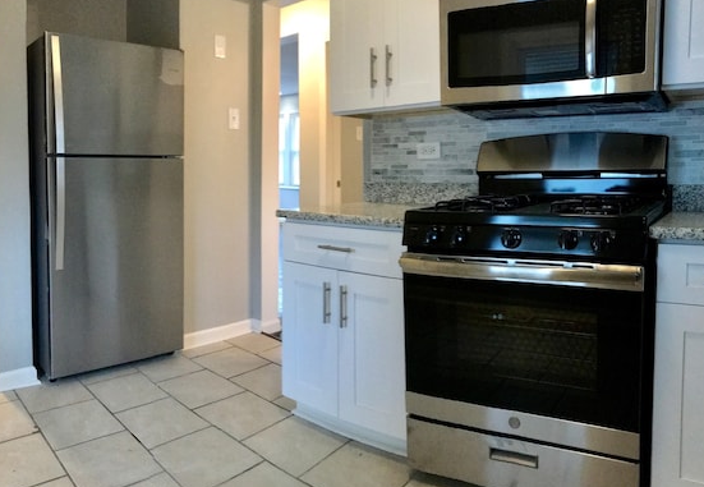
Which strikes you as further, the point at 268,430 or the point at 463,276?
the point at 268,430

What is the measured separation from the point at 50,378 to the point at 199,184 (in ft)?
4.25

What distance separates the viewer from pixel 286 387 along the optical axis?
234 centimetres

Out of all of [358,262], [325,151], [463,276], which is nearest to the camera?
[463,276]

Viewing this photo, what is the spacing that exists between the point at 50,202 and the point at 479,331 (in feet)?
6.71

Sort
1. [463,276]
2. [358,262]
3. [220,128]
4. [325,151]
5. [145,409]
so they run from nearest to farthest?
[463,276], [358,262], [145,409], [220,128], [325,151]

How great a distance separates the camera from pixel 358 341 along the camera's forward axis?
2.05 m

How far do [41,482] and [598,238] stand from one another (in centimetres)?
190

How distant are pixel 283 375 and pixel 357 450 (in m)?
0.46

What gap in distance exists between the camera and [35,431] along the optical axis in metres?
2.18

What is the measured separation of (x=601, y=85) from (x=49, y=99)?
231cm

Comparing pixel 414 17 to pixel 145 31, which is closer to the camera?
pixel 414 17

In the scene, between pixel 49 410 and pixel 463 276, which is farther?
pixel 49 410

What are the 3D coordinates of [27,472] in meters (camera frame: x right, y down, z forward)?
(-1.11, 0.78, 1.89)

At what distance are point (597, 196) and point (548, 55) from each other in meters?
0.53

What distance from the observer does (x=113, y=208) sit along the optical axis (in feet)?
9.07

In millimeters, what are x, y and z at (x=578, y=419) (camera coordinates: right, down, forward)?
(644, 502, 1620)

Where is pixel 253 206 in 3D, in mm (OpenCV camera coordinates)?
(-628, -237, 3531)

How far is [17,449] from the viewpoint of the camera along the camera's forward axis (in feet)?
6.70

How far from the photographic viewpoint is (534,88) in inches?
75.3

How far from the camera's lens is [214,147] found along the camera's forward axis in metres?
3.31

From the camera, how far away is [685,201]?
197cm

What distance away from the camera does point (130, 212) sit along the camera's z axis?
2838 mm
